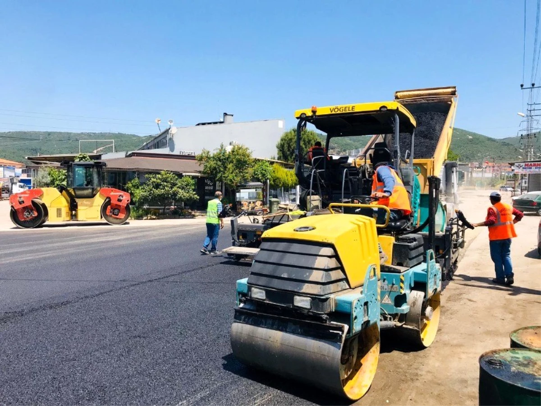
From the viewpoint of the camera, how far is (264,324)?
3.37 metres

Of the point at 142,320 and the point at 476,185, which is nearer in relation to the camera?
the point at 142,320

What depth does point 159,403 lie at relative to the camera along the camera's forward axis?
10.9ft

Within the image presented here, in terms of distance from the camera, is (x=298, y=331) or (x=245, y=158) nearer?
(x=298, y=331)

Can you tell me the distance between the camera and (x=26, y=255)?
10.1 m

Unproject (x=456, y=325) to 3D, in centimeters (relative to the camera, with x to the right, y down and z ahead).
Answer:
(219, 144, 525)

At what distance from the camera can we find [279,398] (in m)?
3.40

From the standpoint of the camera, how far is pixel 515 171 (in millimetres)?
30500

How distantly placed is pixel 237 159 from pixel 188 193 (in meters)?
3.41

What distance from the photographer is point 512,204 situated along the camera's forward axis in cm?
2288

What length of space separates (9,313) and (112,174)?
2055 cm

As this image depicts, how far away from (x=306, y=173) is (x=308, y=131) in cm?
95

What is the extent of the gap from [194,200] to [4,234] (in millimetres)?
10192

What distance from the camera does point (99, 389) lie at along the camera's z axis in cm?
356

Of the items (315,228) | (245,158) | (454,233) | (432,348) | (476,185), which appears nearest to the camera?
(315,228)

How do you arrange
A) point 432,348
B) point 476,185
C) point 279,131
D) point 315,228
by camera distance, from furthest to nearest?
1. point 476,185
2. point 279,131
3. point 432,348
4. point 315,228

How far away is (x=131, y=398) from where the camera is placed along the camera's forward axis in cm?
341

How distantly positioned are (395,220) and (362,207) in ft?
1.53

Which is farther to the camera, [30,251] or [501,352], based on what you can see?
[30,251]

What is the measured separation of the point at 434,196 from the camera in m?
4.78

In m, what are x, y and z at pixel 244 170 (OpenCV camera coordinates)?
(-1.39, -1.73, 23.84)

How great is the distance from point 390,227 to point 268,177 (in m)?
20.8

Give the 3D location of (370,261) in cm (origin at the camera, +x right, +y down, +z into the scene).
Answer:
(82, 48, 363)
